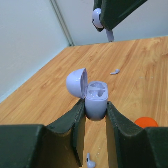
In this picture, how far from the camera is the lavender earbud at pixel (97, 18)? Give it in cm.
11.7 cm.
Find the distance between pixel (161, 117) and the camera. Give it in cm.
27.8 cm.
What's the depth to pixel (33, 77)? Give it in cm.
69.0 cm.
